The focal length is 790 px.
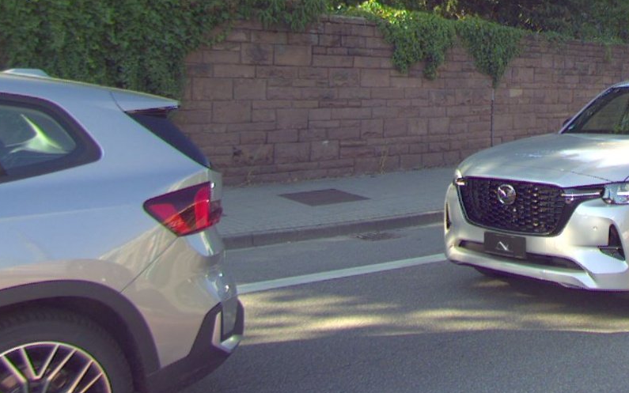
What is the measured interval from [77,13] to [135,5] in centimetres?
65

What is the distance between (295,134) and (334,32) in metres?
1.59

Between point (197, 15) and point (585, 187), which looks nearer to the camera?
point (585, 187)

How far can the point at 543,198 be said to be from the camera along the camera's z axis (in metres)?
5.37

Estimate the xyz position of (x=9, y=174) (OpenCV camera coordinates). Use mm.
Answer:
(-1104, -93, 3213)

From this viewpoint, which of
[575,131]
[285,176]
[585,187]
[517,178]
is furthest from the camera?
[285,176]

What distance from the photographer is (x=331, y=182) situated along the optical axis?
11244 millimetres

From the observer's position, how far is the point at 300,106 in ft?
38.4

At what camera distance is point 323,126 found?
11971 millimetres

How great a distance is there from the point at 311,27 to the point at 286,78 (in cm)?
83

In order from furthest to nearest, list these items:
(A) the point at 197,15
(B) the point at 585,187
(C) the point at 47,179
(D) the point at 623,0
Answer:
(D) the point at 623,0 > (A) the point at 197,15 > (B) the point at 585,187 > (C) the point at 47,179

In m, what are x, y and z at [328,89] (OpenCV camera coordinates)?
(0.21, -1.53, 11.91)

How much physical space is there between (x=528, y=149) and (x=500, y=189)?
41 centimetres

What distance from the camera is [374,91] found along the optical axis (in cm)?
1241

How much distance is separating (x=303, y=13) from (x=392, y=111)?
2.39 metres

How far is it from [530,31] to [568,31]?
2.25m

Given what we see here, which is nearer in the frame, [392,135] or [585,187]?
[585,187]

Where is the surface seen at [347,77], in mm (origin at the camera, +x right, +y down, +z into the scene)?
(506, -1735, 12072)

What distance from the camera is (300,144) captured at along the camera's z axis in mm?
11758

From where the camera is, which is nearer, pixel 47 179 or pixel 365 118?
pixel 47 179

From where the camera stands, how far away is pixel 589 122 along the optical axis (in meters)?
6.66

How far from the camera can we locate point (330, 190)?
10.7m

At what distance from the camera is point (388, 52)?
12.5 m
